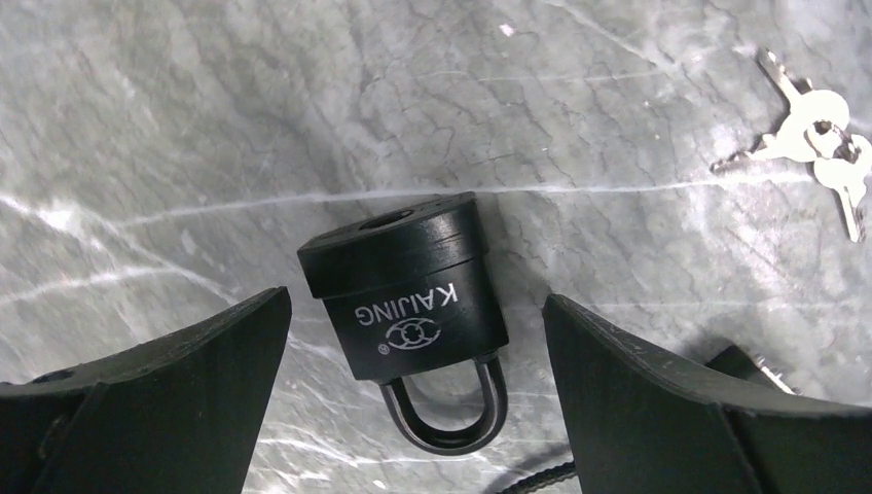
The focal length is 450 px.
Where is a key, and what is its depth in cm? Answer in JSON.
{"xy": [819, 105], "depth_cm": 12.8}
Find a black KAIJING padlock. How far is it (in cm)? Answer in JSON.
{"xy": [395, 270], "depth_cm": 12.9}
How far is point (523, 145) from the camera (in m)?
0.143
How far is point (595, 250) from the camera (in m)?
0.147
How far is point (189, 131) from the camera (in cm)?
15.8
